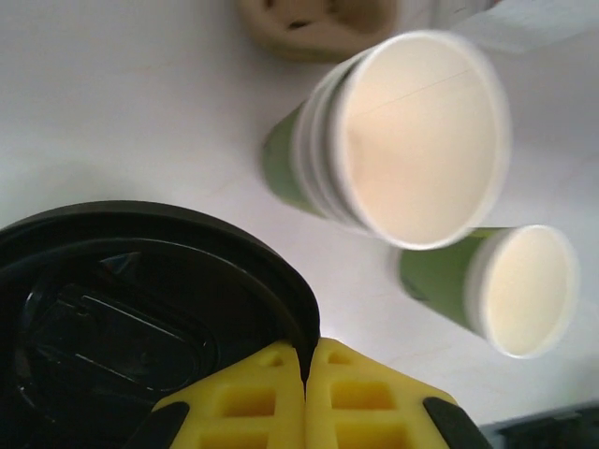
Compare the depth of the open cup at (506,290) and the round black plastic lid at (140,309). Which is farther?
It's the open cup.
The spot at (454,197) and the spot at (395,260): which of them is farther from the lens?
The spot at (395,260) is the farther one.
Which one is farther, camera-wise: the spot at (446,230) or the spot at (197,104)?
I think the spot at (197,104).
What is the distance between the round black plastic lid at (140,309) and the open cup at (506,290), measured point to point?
About 22 centimeters apart.
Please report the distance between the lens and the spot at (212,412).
Estimated at 6 centimeters.
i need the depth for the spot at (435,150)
It's 19 centimeters away.
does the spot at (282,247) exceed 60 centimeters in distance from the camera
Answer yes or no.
No
